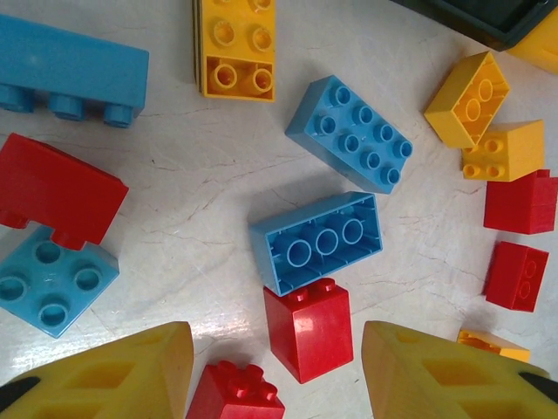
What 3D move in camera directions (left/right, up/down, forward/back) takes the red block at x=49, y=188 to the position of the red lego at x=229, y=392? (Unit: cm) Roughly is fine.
4 cm right, then 9 cm down, then 6 cm forward
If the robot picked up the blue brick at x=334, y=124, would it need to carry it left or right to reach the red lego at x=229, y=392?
Left
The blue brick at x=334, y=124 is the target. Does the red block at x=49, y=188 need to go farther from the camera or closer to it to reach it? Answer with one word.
Farther
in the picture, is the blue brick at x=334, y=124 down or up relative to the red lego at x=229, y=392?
Up
